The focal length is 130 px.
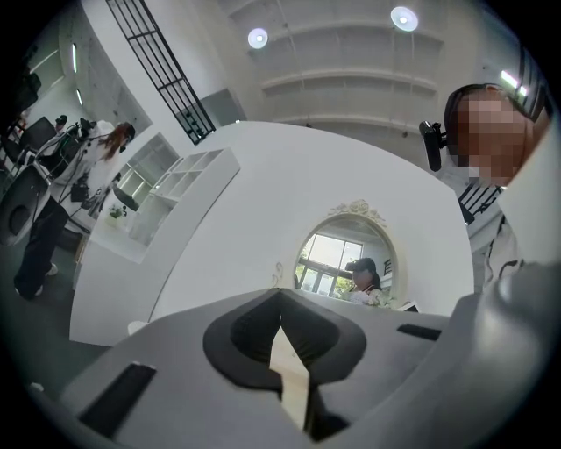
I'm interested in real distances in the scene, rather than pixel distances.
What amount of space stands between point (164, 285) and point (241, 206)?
2.769 ft

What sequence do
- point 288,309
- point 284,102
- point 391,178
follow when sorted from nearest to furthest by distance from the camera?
point 288,309, point 391,178, point 284,102

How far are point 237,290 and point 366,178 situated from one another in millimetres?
1052

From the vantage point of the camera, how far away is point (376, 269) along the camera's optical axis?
51.1 centimetres

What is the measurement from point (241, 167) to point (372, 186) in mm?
1132

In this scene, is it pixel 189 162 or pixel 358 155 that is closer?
pixel 358 155

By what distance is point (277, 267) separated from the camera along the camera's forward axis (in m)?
0.598

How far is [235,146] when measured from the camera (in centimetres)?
161.5

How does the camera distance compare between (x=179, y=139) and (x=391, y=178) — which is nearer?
(x=391, y=178)

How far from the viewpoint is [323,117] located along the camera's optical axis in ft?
11.732

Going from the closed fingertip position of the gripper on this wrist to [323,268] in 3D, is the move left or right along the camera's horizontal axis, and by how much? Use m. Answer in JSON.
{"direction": "right", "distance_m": 0.194}

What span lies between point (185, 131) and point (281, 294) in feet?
11.049

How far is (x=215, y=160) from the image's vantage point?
3.080 ft

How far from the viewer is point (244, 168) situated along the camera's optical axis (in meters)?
1.201

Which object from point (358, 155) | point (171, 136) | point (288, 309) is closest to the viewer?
point (288, 309)

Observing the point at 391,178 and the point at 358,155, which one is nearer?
the point at 391,178

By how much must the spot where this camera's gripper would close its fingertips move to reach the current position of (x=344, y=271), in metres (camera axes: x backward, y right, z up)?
(-0.437, 0.282, -0.157)

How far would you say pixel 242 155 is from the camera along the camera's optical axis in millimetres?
1371

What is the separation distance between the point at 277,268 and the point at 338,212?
16.39 inches

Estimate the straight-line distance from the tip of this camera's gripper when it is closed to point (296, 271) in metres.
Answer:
0.512

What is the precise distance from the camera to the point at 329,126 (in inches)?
144.85

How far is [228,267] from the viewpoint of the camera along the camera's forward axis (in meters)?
0.705

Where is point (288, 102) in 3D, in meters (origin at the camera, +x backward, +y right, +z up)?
(-3.473, 0.296, 4.096)

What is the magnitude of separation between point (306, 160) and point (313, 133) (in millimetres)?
563

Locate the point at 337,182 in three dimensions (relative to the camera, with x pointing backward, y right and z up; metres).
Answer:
(-0.822, 0.387, 0.282)

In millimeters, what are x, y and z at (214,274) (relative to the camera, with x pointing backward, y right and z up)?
(-704, -384, -288)

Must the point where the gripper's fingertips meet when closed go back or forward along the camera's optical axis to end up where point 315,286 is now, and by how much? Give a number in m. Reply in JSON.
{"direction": "forward", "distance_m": 0.433}
